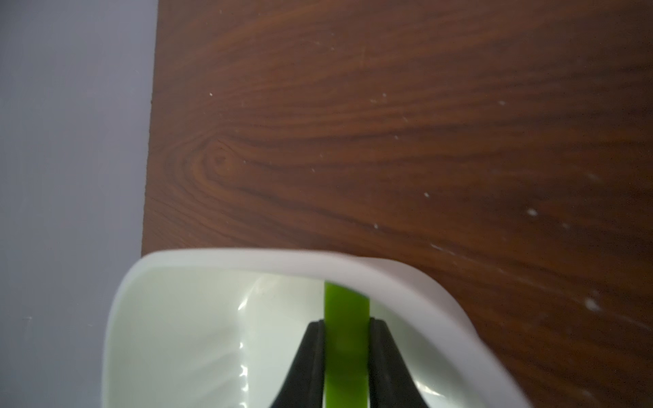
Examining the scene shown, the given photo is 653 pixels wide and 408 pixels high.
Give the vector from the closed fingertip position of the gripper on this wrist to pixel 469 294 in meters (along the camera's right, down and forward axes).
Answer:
(0.053, -0.015, 0.004)

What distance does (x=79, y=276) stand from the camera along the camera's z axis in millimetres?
305

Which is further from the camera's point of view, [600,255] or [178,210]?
[178,210]

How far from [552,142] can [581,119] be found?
0.010 meters

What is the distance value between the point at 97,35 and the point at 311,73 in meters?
0.361

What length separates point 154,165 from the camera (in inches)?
12.05

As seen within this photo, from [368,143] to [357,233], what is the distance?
0.154ft

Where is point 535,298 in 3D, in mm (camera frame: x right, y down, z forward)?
(77, 33, 87)

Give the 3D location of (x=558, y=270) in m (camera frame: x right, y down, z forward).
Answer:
(0.082, 0.022, 0.084)

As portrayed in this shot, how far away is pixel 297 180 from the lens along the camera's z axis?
15.7 centimetres

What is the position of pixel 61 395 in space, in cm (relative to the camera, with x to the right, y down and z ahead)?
(-36.6, 23.8, 30.8)

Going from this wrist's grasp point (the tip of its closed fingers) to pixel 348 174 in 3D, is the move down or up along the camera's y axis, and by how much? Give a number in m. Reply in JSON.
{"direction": "up", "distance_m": 0.068}

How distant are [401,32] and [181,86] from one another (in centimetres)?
26.3

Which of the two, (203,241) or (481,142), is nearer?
(481,142)

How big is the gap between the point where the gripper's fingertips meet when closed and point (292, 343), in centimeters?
7.2

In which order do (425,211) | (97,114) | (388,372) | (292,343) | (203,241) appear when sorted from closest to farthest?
(388,372), (425,211), (292,343), (203,241), (97,114)

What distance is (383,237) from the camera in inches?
4.77

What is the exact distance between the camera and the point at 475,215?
0.098 metres

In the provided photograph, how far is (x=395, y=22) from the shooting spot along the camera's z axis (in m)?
0.122

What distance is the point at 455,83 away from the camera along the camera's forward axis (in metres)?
0.104

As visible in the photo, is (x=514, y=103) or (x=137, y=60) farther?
(x=137, y=60)

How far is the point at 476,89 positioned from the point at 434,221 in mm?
57

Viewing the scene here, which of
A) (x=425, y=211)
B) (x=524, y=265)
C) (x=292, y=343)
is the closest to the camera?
(x=524, y=265)

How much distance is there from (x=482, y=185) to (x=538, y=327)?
0.177ft

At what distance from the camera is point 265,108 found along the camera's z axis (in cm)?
17.9

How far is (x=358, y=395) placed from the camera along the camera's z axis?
80mm

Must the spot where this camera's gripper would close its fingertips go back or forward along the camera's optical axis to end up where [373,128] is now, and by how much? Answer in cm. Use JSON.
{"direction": "forward", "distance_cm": 3.2}
